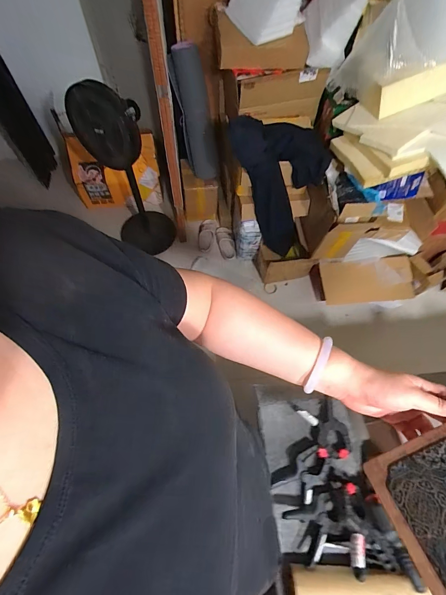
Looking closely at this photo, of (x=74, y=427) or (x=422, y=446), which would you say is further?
(x=422, y=446)

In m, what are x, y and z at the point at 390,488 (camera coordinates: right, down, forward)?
(0.200, 0.228, 0.372)

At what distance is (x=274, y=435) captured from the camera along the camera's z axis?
0.819 m

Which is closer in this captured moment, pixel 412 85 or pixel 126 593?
pixel 126 593

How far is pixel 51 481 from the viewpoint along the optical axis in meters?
0.183

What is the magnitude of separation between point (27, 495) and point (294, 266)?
5.461ft

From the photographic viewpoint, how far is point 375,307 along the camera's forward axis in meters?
1.778

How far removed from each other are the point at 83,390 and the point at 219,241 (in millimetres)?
1821

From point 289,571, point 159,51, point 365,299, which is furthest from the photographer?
point 365,299

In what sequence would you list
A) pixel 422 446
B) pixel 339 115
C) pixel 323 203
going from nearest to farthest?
1. pixel 422 446
2. pixel 339 115
3. pixel 323 203

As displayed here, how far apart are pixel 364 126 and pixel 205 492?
1451 mm

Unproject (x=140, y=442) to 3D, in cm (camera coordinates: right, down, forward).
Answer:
(-6.0, 10.6, 22.8)

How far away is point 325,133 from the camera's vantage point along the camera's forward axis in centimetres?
145.6

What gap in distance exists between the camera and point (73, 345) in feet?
0.709

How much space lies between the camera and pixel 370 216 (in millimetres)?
1371

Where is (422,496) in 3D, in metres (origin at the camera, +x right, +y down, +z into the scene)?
(0.226, 0.225, 0.352)

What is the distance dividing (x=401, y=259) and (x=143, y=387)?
1.880 meters

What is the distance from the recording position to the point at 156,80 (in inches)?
47.10

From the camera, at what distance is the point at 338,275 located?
6.390 ft

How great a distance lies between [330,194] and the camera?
136.0 cm

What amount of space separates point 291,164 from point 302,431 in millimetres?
1196

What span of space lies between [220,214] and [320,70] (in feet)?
2.949

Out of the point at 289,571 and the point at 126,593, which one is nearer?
the point at 126,593
